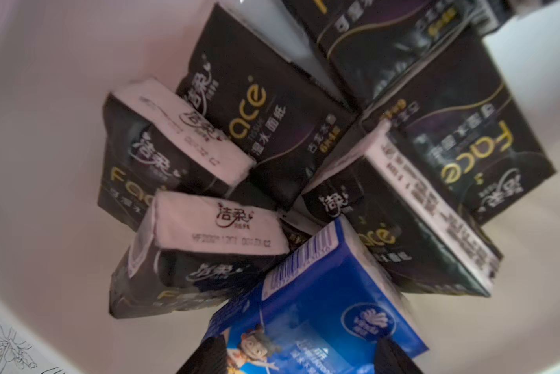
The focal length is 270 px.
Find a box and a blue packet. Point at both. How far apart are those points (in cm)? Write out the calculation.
Box: pixel (255, 95), depth ≈ 9.6 cm
Blue packet: pixel (302, 330), depth ≈ 9.1 cm
Offset across the image ≈ 7.9 cm
Depth offset = 9.6 - 9.1 = 0.5 cm
Straight-line distance = sqrt(offset across the image^2 + depth offset^2) = sqrt(7.9^2 + 0.5^2) = 7.9 cm
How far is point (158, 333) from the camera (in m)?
0.119
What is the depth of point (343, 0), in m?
0.084
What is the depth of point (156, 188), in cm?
9.5
